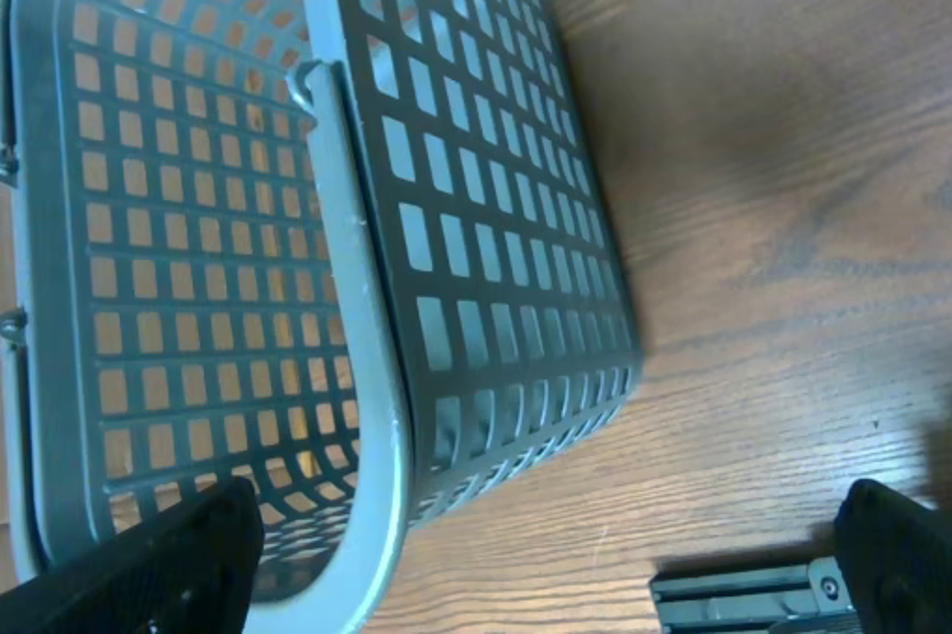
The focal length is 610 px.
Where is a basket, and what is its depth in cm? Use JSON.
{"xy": [324, 318], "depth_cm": 42.8}
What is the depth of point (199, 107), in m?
0.396
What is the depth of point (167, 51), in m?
0.374
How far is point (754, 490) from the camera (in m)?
0.374
